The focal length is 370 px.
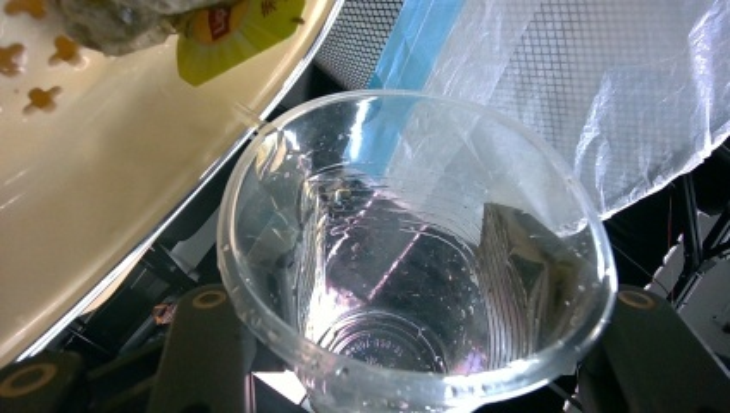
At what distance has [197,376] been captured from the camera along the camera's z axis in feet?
0.18

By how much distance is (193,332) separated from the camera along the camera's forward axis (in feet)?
0.21

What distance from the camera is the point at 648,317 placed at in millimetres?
66

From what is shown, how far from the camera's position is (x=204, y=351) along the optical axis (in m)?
0.06

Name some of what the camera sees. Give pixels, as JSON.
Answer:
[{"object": "clear plastic cup", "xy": [414, 258]}]

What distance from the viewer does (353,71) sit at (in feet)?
0.81
